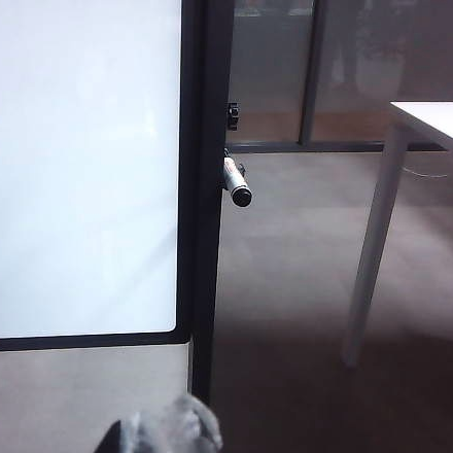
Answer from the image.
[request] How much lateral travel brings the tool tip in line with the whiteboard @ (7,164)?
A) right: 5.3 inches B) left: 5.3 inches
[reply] B
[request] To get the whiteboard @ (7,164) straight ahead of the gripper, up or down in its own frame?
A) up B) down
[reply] B
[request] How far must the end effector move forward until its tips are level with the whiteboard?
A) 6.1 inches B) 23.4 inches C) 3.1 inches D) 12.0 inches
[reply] D
